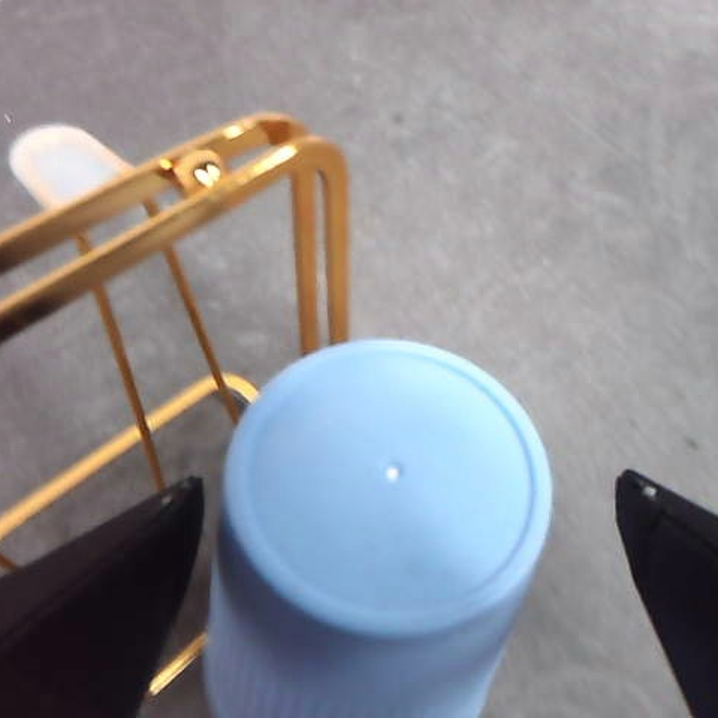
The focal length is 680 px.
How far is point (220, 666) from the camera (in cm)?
13.3
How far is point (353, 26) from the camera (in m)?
0.471
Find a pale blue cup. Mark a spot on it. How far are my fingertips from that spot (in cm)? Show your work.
Where the fingertips would meet: pixel (410, 496), depth ~ 13.3 cm
Pale blue cup: pixel (388, 486), depth ~ 11.4 cm
Ahead = object depth - fingertip depth = 11.4 - 13.3 = -1.9 cm
Right of the fingertips ~ -0.4 cm
Down from the fingertips ~ -0.5 cm
Total distance = sqrt(ahead**2 + right**2 + down**2) = sqrt((-1.9)**2 + (-0.4)**2 + (-0.5)**2) = 2.0 cm
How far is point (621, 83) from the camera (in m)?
0.442
